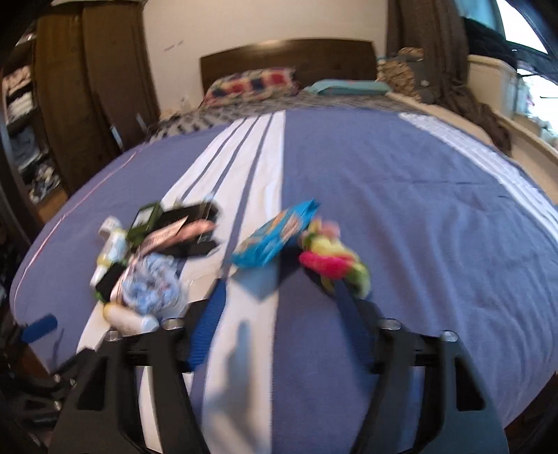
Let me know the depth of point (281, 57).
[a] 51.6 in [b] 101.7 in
a
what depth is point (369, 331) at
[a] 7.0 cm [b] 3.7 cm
a
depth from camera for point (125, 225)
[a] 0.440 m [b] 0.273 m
b
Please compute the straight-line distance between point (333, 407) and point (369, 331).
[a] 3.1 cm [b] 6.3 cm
b
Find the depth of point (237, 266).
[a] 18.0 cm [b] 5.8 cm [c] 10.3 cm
a
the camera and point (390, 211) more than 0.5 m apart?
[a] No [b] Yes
a
